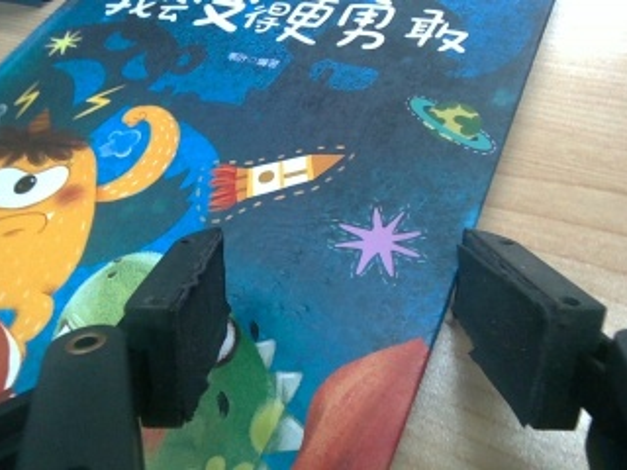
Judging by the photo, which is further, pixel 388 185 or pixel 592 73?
pixel 592 73

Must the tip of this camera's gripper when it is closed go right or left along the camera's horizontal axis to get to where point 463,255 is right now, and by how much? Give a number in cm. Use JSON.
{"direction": "right", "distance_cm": 2.5}

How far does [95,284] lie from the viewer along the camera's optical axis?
10.4 centimetres

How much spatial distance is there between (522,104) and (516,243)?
3.13 inches

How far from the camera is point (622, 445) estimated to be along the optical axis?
57 millimetres

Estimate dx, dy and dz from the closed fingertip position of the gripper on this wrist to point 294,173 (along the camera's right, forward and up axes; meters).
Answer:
(-0.012, 0.007, 0.024)

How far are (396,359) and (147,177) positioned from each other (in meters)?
0.090

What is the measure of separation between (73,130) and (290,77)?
80 millimetres

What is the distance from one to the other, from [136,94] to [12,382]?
0.109 metres

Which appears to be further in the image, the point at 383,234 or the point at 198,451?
the point at 383,234

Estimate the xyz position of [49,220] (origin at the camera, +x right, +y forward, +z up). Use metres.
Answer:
(-0.077, 0.122, 0.004)

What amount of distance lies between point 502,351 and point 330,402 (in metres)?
0.034

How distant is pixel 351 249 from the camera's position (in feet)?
0.331

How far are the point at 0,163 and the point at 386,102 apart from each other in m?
0.133

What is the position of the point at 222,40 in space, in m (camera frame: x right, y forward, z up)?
(-0.037, 0.170, 0.078)

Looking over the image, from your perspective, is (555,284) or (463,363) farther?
(463,363)

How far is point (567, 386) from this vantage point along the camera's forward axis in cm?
6.6

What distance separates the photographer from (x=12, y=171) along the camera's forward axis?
0.460 feet

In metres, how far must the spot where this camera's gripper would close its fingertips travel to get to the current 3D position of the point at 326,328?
0.025

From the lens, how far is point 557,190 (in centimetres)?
12.6

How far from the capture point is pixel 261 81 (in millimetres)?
153

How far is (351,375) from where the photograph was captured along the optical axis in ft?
0.282

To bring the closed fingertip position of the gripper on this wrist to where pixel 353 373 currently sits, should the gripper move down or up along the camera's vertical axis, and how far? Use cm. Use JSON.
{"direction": "down", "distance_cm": 2.1}

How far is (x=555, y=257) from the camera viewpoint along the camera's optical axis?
0.384 feet

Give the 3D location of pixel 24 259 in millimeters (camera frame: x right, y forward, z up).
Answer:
(-78, 113, -7)

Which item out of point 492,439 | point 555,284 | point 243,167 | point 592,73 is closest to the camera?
point 555,284

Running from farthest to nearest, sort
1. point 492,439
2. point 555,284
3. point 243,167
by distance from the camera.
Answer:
point 243,167, point 492,439, point 555,284
